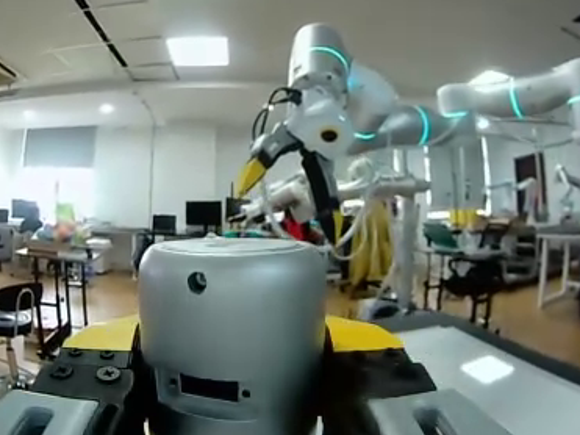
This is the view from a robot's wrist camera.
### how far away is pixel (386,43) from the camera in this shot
Approximately 2.86 metres.

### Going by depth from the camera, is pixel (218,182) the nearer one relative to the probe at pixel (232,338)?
No

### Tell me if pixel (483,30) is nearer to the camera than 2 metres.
No

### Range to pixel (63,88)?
Roughly 3.25 metres.

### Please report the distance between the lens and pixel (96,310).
Somewhere near 2.81 metres.

